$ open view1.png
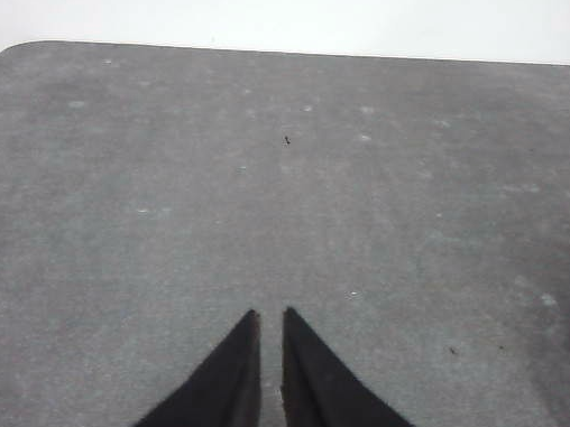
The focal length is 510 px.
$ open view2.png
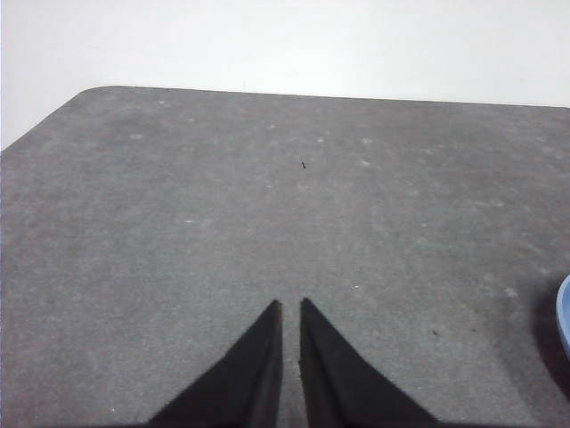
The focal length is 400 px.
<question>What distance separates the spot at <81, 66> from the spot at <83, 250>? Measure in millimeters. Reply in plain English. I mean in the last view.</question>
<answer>Best guess: 480 millimeters.</answer>
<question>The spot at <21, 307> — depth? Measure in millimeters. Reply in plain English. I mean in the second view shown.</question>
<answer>Roughly 271 millimeters from the viewpoint.</answer>
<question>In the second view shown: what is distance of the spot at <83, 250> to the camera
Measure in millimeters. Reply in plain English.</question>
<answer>Estimated at 324 millimeters.</answer>
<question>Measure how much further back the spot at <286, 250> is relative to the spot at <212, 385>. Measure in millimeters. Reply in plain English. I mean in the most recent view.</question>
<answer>That's about 263 millimeters.</answer>
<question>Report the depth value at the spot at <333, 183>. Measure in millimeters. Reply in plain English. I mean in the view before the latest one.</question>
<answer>About 420 millimeters.</answer>
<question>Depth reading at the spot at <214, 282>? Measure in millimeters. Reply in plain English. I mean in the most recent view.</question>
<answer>The depth is 303 millimeters.</answer>
